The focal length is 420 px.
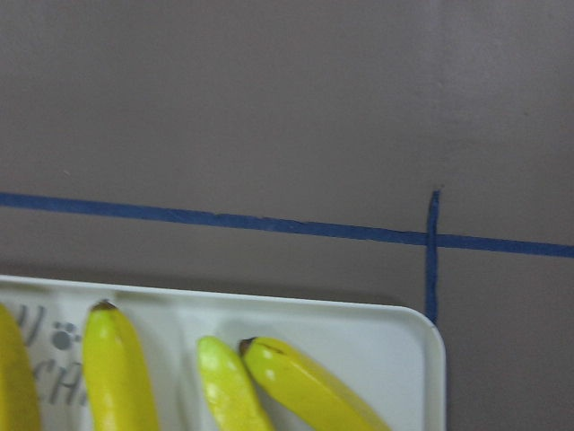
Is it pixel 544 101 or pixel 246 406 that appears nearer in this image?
pixel 246 406

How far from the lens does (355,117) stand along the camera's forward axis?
12.93 inches

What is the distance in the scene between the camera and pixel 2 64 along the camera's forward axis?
1.005ft

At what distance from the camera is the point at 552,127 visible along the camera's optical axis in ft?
1.129

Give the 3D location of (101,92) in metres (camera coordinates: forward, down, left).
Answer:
(0.311, -0.093, 0.139)

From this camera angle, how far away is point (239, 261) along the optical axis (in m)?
0.308

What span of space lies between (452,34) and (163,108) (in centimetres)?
24.2

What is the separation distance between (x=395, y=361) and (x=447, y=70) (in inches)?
9.21

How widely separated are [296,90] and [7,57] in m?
0.216

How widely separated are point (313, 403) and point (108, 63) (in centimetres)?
28.5

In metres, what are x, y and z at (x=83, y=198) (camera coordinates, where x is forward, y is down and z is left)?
(0.302, -0.014, 0.147)

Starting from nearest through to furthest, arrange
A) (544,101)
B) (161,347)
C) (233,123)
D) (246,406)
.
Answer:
(246,406), (161,347), (233,123), (544,101)

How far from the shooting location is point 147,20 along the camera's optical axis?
32.0cm

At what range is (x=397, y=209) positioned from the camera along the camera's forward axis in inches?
12.75

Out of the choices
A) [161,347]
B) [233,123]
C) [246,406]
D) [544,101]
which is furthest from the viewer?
[544,101]

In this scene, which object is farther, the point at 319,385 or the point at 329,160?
the point at 329,160

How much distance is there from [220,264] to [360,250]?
0.106 meters

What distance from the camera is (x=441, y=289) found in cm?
32.0

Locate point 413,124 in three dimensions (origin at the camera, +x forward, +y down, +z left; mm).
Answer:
(332, -75, -100)

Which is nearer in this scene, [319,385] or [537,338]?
[319,385]

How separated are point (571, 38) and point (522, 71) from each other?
0.058 m

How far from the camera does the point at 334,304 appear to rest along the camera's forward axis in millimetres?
299

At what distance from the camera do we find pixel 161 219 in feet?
1.004
